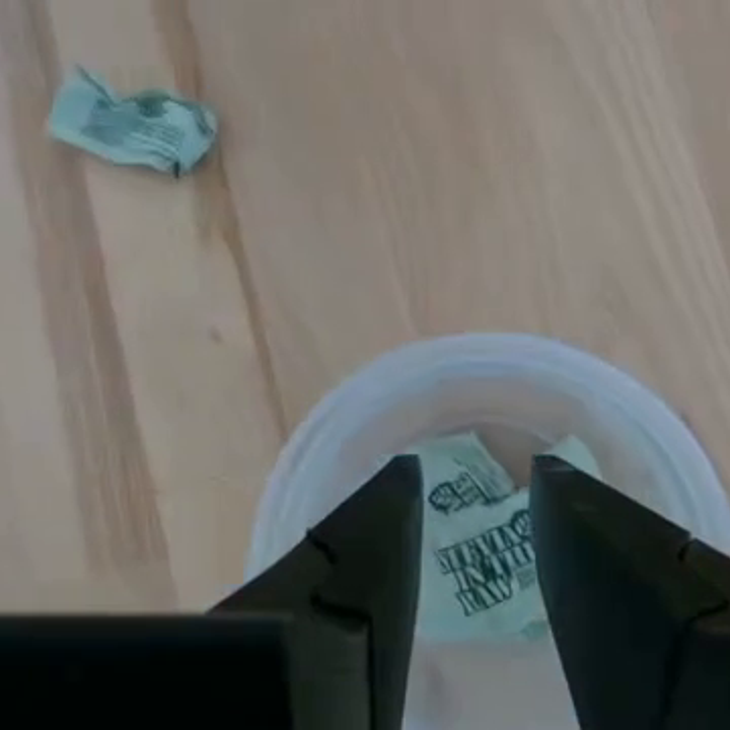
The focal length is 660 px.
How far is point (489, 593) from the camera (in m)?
0.168
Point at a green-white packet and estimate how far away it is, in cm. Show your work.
Pixel: (151, 130)
Endpoints: (123, 163), (141, 92)
Size in the image = √((141 - 123)² + (163 - 92)²) = 73 px
Actual size ≈ 2.3 cm
Distance = focal length · actual size / size in the image = 660 · 2.3 / 73 = 20.8 cm
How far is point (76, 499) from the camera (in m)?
0.210
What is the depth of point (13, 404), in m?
0.214
